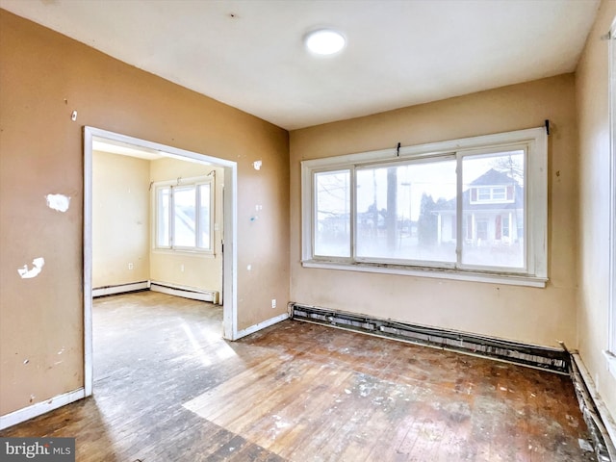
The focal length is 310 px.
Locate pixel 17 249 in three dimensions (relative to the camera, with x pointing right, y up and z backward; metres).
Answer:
(-1.94, -0.13, -2.05)

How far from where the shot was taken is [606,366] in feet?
6.13

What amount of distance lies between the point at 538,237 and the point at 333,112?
2545mm

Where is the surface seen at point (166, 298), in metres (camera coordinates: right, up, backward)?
(-2.60, -1.25, -5.65)

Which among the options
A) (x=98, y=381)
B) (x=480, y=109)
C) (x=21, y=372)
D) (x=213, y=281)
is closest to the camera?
(x=21, y=372)

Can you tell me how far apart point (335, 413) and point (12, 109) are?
118 inches

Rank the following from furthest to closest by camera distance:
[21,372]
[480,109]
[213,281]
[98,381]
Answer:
[213,281] → [480,109] → [98,381] → [21,372]

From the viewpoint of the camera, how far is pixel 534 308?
115 inches

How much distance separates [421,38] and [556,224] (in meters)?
2.06

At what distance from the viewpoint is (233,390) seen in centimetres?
248

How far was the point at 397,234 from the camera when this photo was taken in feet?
12.2

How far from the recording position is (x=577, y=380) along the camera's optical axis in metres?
2.38

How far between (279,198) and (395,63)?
2.29m

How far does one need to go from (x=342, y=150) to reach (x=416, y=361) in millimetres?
2648

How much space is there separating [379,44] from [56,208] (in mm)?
2685

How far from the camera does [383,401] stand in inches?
91.4

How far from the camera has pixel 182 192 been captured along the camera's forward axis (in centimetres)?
597

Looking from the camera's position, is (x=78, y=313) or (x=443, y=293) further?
(x=443, y=293)

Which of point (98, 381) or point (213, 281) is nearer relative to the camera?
point (98, 381)

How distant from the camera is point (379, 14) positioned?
2000mm

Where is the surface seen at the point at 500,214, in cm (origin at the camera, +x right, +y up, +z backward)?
(193, 17, -307)

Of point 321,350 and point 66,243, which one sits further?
point 321,350

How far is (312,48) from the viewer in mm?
2371
